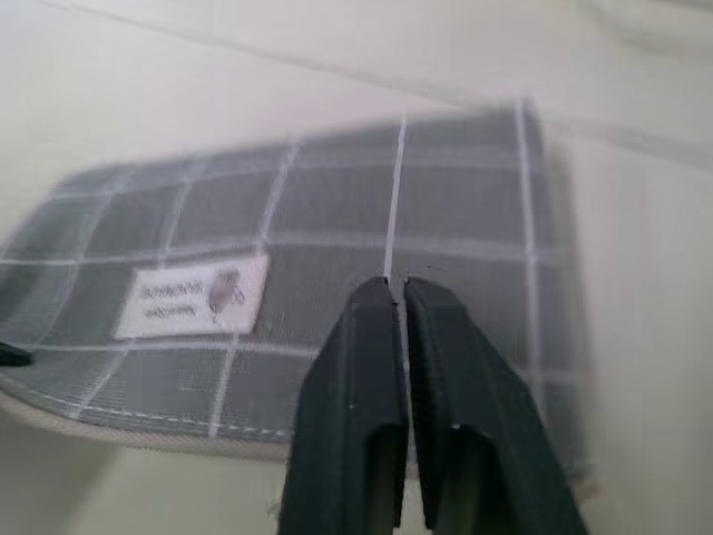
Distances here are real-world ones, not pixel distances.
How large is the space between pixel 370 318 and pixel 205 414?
0.064 m

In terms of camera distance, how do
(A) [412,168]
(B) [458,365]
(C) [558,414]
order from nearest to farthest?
(B) [458,365] → (C) [558,414] → (A) [412,168]

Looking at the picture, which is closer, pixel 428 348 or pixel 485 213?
pixel 428 348

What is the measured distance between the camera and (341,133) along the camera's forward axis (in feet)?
0.555

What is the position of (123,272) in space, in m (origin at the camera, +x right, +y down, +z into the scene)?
(-0.082, 0.002, 0.157)

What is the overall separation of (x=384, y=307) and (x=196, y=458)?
0.263 ft

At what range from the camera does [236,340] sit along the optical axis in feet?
0.412

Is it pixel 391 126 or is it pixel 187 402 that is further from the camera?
pixel 391 126

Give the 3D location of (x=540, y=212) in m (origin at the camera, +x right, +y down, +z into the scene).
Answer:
(0.058, -0.017, 0.133)

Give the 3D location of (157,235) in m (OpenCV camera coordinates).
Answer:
(-0.072, -0.012, 0.162)

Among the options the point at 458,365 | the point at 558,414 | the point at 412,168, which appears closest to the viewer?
the point at 458,365

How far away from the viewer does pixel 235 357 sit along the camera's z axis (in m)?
0.123

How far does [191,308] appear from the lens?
13.8cm

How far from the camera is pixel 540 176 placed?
14.4 cm

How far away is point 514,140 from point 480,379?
0.362ft

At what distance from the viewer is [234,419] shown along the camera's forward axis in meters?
0.112

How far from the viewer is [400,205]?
138 mm

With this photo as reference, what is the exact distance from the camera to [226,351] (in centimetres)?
12.4

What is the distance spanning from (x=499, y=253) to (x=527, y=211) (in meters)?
0.019

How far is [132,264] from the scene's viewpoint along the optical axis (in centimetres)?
15.7

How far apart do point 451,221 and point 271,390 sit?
7.0cm

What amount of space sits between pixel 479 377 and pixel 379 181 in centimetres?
9.3

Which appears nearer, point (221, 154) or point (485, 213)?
point (485, 213)
